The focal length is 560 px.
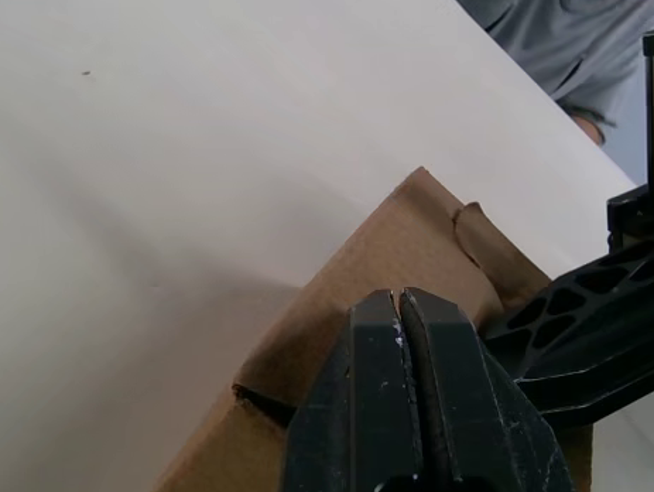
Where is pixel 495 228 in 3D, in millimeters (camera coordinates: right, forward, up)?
(46, 150, 5)

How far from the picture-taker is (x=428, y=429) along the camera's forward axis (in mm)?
62

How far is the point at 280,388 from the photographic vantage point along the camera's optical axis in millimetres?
87

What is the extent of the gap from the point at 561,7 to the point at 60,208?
88.5 centimetres

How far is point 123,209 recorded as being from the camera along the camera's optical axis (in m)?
0.165

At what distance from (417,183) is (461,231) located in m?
0.017

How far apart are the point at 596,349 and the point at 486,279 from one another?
35 mm

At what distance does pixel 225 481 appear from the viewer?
83 mm

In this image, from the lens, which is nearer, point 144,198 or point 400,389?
point 400,389

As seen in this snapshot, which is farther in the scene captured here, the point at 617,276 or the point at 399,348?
the point at 617,276

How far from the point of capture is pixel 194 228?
17.7 centimetres

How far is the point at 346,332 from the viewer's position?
7.8cm

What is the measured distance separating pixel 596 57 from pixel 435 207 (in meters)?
0.880

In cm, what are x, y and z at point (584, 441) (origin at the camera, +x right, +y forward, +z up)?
(5.6, 11.6, -4.2)

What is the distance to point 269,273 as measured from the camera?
18.4 centimetres

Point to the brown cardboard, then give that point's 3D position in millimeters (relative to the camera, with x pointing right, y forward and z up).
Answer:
(359,280), at (7, 113, -7)

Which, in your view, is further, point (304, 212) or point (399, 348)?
point (304, 212)

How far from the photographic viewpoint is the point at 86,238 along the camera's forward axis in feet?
0.499
